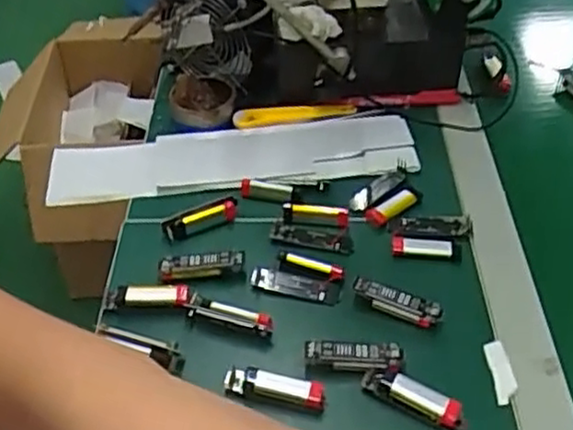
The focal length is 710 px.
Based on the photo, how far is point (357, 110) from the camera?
29.01 inches

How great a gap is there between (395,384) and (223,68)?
416 mm

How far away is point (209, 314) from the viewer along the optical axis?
532mm

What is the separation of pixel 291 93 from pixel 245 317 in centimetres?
30.6

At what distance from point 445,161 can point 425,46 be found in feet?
0.438

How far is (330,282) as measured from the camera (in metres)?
0.560

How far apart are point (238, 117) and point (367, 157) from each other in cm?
13.8

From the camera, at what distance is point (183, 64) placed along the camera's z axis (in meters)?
0.779

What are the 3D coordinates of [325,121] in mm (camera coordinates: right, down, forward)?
(39, -94, 716)

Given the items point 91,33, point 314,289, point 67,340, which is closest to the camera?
point 67,340

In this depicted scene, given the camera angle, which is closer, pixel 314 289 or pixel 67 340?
pixel 67 340

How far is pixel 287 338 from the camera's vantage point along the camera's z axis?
1.778 ft

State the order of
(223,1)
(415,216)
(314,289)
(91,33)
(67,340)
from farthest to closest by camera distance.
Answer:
(91,33) → (223,1) → (415,216) → (314,289) → (67,340)

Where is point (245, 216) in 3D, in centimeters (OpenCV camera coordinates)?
(-3.6, 0.2, 62.8)

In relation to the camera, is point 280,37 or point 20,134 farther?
point 20,134

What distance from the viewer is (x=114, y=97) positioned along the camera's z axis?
64.46 inches

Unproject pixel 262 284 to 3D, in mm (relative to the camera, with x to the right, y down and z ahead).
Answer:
(-19, 56, 568)

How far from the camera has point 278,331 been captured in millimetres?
548

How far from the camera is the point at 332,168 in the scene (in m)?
0.665

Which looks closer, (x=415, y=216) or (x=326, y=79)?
(x=415, y=216)

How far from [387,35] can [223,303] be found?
13.23 inches

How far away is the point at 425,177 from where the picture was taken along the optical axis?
2.157 feet

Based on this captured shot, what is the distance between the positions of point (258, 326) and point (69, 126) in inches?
47.59
